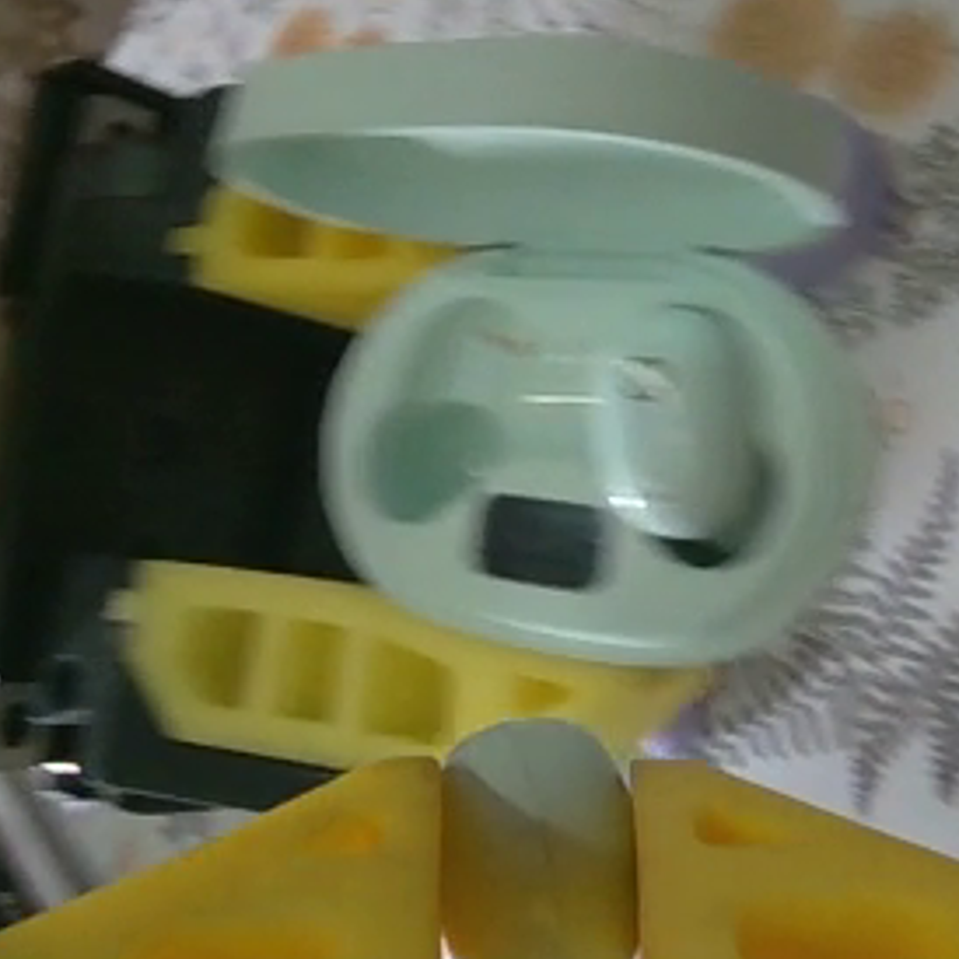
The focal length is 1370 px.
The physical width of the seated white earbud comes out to 0.6 inches.
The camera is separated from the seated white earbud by 4.8 inches.
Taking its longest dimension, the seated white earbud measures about 0.8 inches.
